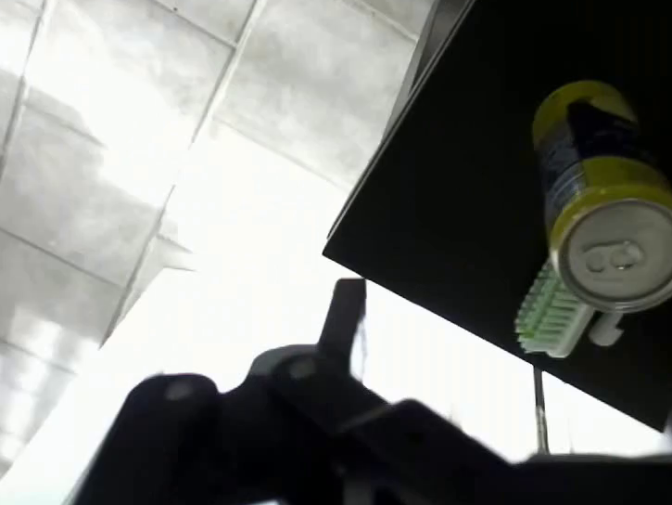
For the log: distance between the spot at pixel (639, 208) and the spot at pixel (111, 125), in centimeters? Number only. 116.3
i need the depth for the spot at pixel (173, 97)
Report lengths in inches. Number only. 48.0
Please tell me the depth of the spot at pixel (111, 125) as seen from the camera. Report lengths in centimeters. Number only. 127.1
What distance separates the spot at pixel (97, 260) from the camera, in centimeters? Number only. 144.7
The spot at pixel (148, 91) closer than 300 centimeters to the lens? yes
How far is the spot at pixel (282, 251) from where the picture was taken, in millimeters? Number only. 1356
